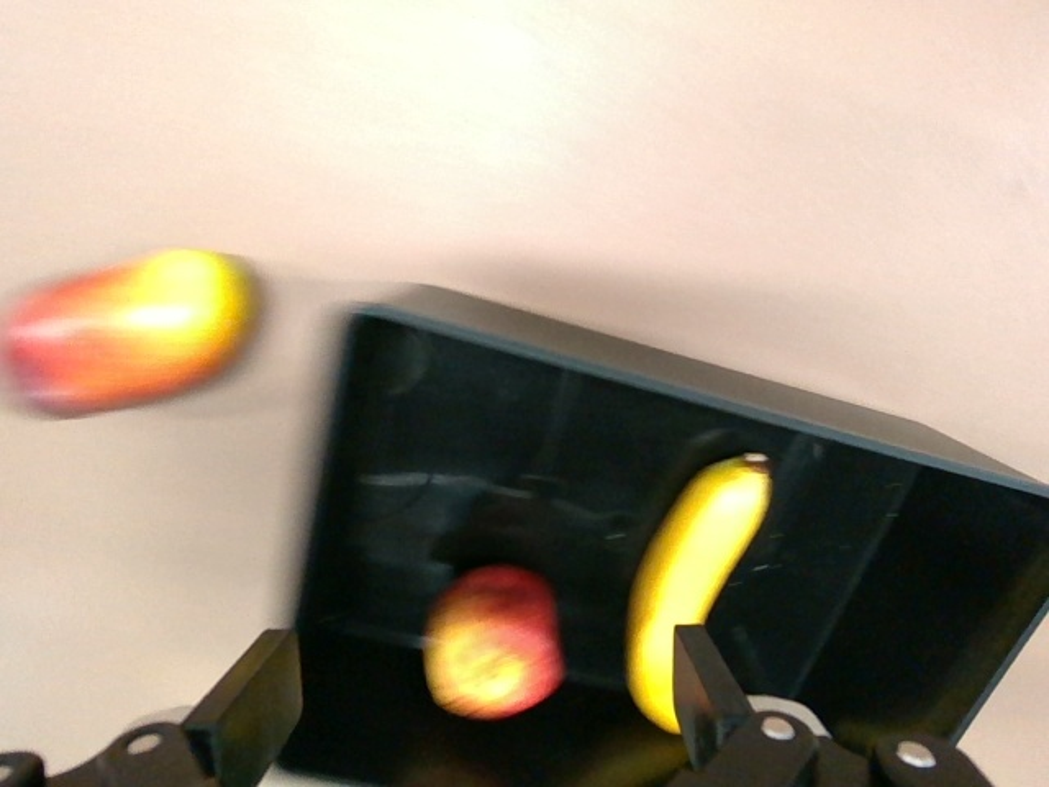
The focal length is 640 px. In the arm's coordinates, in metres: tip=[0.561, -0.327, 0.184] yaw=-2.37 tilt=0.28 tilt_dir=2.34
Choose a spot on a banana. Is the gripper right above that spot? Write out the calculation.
Banana: pixel (712, 523)
Where the gripper would land: (509, 391)
Gap right in the picture ≈ 0.105 m
Gap up in the picture ≈ -0.063 m
Picture right, in the arm's axes = (cos(yaw), sin(yaw)) = (cos(-2.37), sin(-2.37)) = (-0.717, -0.697)
Picture up, in the arm's axes = (-sin(yaw), cos(yaw)) = (0.697, -0.717)
Move = gap right × picture right + gap up × picture up = 0.105 × (-0.717, -0.697) + (-0.063) × (0.697, -0.717) = (-0.119, -0.028) m
New position = tip + move = (0.561, -0.327) + (-0.119, -0.028) = (0.442, -0.355) m
Distance to move = √((-0.119)² + (-0.028)²) = 0.122 m
Lined up (within 0.02 m)? 0.122 ≥ 0.02, so no
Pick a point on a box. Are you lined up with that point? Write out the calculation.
Box: pixel (500, 435)
Where the gripper would land: (509, 391)
Gap right in the picture ≈ -0.005 m
Gap up in the picture ≈ -0.026 m
Picture right, in the arm's axes = (cos(yaw), sin(yaw)) = (cos(-2.37), sin(-2.37)) = (-0.717, -0.697)
Picture up, in the arm's axes = (-sin(yaw), cos(yaw)) = (0.697, -0.717)
Move = gap right × picture right + gap up × picture up = -0.005 × (-0.717, -0.697) + (-0.026) × (0.697, -0.717) = (-0.015, 0.022) m
New position = tip + move = (0.561, -0.327) + (-0.015, 0.022) = (0.546, -0.305) m
Distance to move = √((-0.015)² + 0.022²) = 0.027 m
Lined up (within 0.02 m)? 0.027 ≥ 0.02, so no
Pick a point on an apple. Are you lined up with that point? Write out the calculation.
Apple: pixel (494, 663)
Where the gripper would land: (509, 391)
Gap right in the picture ≈ -0.010 m
Gap up in the picture ≈ -0.129 m
Picture right, in the arm's axes = (cos(yaw), sin(yaw)) = (cos(-2.37), sin(-2.37)) = (-0.717, -0.697)
Picture up, in the arm's axes = (-sin(yaw), cos(yaw)) = (0.697, -0.717)
Move = gap right × picture right + gap up × picture up = -0.010 × (-0.717, -0.697) + (-0.129) × (0.697, -0.717) = (-0.083, 0.099) m
New position = tip + move = (0.561, -0.327) + (-0.083, 0.099) = (0.478, -0.228) m
Distance to move = √((-0.083)² + 0.099²) = 0.129 m
Lined up (within 0.02 m)? 0.129 ≥ 0.02, so no
